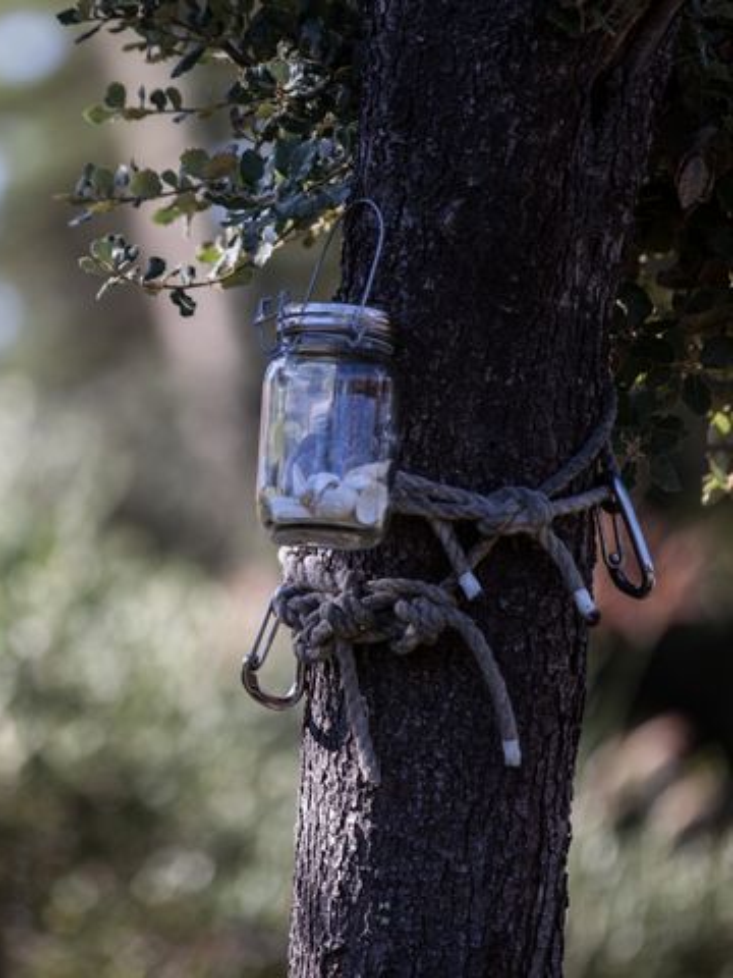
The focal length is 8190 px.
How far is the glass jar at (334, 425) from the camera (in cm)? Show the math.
Edge pixels: (336, 303), (320, 546)
Physical span ~ 14.1 cm
Span in pixels = sqrt((336 - 320)**2 + (546 - 303)**2) = 244 px
Depth = focal length * physical span / span in pixels = 8190 * 14.1 / 244 = 473.3 cm
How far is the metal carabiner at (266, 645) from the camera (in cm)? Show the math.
Edge pixels: (267, 604), (300, 699)
Physical span ~ 5.9 cm
Span in pixels = sqrt((300 - 267)**2 + (699 - 604)**2) = 101 px
Depth = focal length * physical span / span in pixels = 8190 * 5.9 / 101 = 478.4 cm
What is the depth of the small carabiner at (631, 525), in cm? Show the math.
Edge pixels: (607, 471), (650, 594)
Physical span ~ 7.7 cm
Span in pixels = sqrt((650 - 607)**2 + (594 - 471)**2) = 130 px
Depth = focal length * physical span / span in pixels = 8190 * 7.7 / 130 = 485.1 cm
